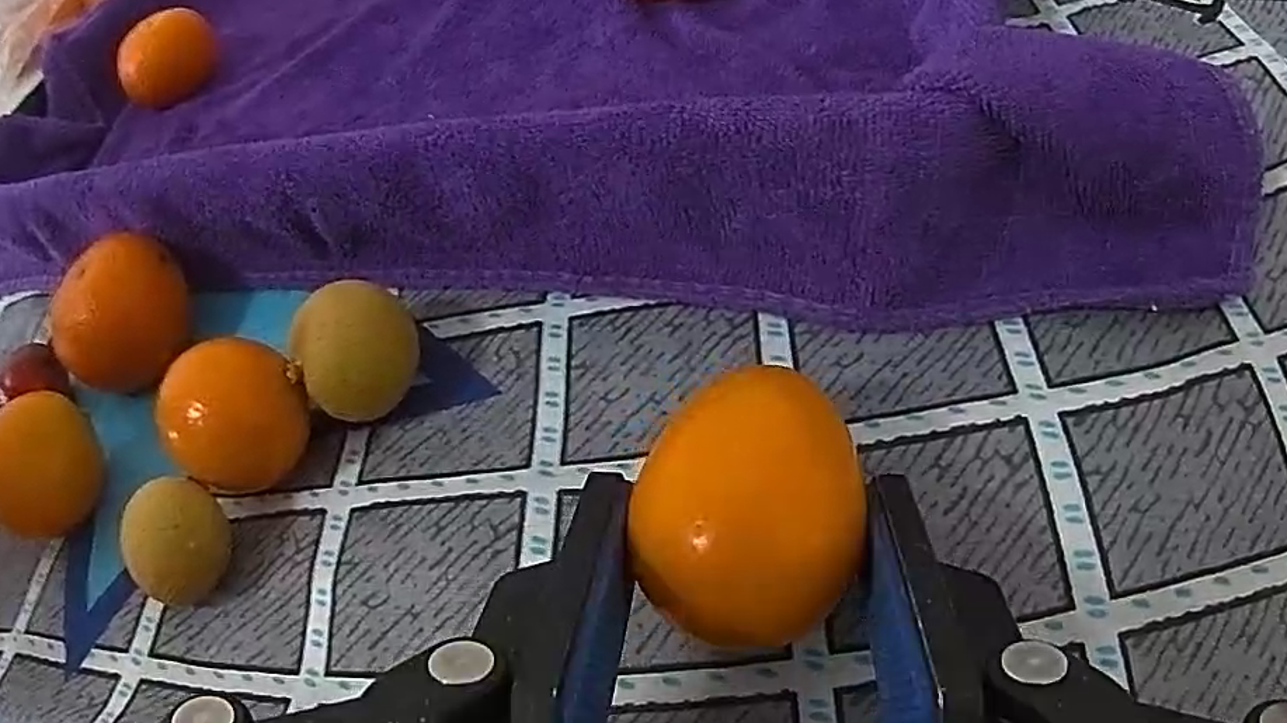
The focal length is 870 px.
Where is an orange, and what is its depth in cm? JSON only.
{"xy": [748, 486], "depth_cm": 10.3}
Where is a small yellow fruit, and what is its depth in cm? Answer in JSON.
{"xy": [171, 524], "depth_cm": 12.7}
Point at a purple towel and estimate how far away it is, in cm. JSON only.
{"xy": [437, 98], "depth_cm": 22.4}
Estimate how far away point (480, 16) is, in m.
0.251
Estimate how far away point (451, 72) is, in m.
0.231
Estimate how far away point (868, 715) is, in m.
0.109
